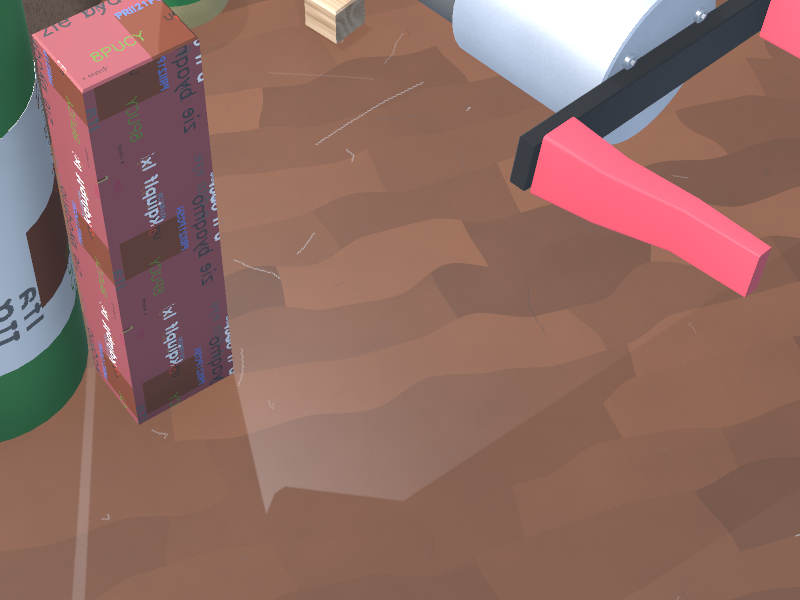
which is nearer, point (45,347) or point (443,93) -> point (45,347)
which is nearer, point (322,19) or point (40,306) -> point (40,306)
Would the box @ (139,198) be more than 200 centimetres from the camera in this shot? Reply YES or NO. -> NO
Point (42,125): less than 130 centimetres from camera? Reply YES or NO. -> YES
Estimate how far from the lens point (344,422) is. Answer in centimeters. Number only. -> 79.4
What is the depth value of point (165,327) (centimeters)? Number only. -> 76.0
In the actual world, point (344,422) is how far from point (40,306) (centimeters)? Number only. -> 13.0
